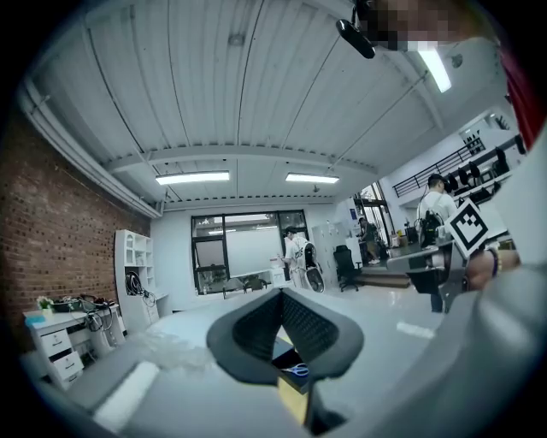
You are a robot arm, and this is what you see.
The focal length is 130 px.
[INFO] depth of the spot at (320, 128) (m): 1.548
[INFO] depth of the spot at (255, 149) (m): 1.728
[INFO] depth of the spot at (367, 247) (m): 3.696
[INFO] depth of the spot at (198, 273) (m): 2.852
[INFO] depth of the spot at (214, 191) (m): 2.755
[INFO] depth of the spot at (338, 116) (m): 1.335
